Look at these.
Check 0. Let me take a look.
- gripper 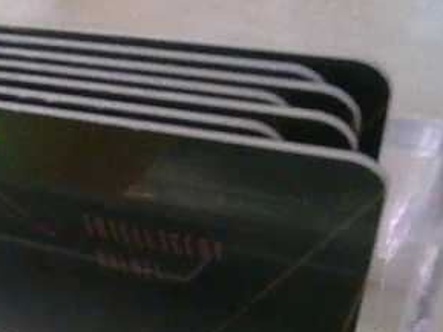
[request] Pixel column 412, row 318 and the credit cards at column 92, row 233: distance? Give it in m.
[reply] 0.071 m
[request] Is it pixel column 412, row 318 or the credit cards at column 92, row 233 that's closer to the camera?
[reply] The credit cards at column 92, row 233
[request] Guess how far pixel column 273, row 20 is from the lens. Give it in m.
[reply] 0.117 m
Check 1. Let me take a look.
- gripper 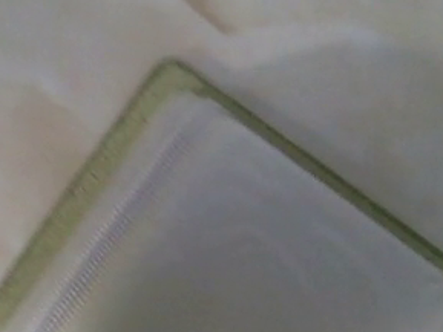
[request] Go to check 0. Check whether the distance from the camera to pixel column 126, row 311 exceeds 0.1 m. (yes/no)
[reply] No
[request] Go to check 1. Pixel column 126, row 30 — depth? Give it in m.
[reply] 0.136 m
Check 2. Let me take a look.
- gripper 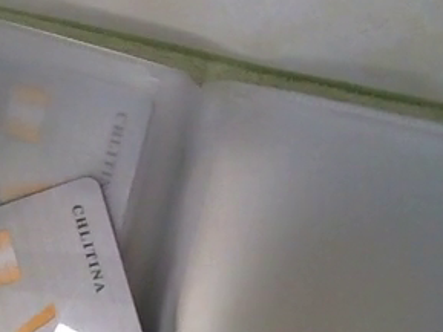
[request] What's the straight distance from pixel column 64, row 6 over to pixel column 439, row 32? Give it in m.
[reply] 0.077 m
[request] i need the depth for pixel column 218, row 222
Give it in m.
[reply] 0.126 m
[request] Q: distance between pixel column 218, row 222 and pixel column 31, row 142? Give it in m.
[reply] 0.047 m
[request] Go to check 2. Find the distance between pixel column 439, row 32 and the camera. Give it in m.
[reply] 0.117 m
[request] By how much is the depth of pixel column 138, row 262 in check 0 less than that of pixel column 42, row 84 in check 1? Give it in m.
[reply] 0.075 m
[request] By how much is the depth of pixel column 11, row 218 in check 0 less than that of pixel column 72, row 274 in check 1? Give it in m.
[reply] 0.071 m
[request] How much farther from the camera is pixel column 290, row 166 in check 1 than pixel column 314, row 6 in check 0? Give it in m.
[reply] 0.021 m
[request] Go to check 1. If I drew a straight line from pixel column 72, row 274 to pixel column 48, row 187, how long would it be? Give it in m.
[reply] 0.021 m
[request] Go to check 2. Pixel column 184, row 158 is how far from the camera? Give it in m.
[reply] 0.127 m
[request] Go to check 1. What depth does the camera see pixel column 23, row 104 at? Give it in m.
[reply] 0.134 m
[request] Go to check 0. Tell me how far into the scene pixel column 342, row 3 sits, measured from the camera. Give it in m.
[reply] 0.114 m
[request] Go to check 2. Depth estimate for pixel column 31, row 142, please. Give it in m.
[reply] 0.136 m
